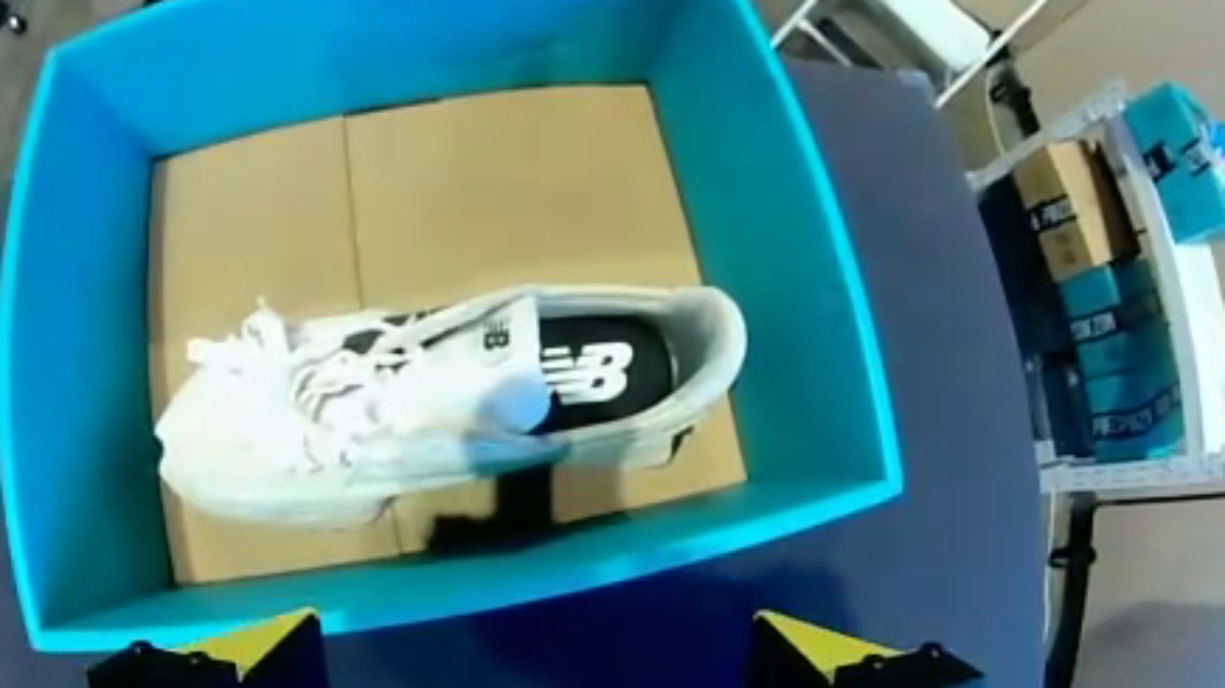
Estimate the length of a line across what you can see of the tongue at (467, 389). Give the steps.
True size ≈ 4.3 cm
Edges: (467, 324), (467, 431)
Size in the image = 431 - 324 = 107 px
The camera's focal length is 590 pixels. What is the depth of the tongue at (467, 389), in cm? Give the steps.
Distance = focal length × true size / size in the image = 590 × 4.3 / 107 = 23.7 cm
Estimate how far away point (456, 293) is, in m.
0.341
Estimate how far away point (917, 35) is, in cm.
92.5
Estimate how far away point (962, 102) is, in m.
1.481
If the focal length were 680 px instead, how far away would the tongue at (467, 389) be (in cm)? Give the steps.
Distance = focal length × true size / size in the image = 680 × 4.3 / 107 = 27.3 cm
